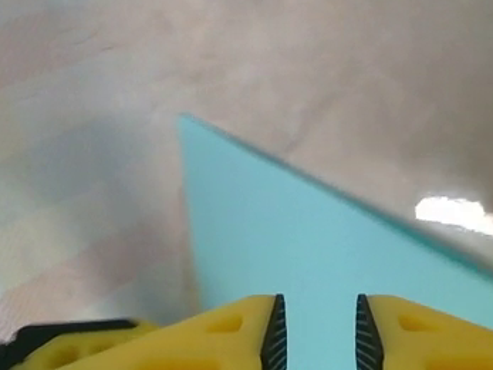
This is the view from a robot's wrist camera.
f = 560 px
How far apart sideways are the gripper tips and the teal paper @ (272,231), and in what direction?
left: 0.5 inches
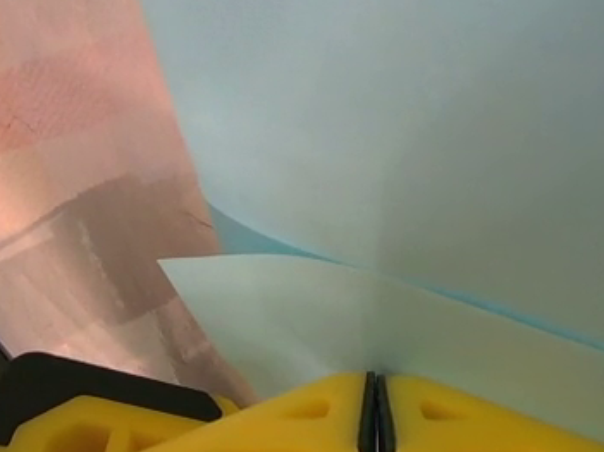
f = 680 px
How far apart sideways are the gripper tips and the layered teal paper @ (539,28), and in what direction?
right: 0.5 inches
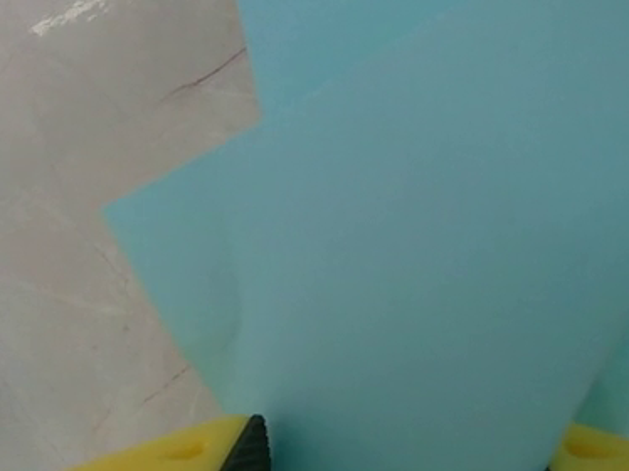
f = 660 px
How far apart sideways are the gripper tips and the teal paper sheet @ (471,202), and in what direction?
right: 0.4 inches
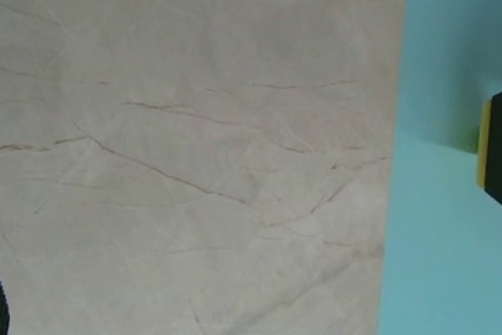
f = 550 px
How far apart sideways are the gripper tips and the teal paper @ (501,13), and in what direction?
right: 4.2 inches
